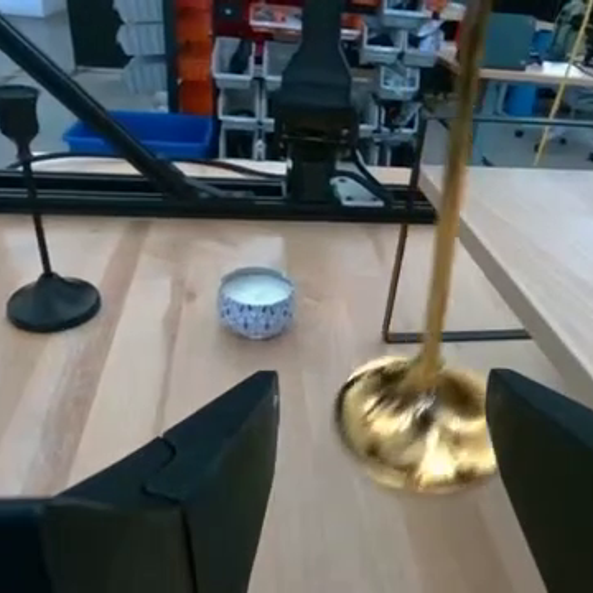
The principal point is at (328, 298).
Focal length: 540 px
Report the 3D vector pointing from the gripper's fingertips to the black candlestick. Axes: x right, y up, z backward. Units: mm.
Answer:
(-224, 14, -307)
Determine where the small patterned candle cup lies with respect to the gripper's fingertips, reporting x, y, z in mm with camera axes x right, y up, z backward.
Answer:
(-66, 25, -307)
